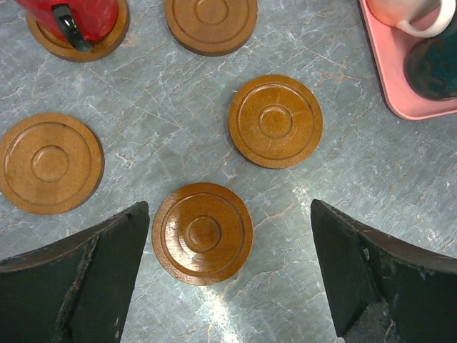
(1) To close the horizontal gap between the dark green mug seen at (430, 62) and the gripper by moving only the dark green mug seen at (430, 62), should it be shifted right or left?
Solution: Left
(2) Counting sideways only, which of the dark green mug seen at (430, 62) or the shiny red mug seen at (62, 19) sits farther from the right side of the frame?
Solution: The shiny red mug
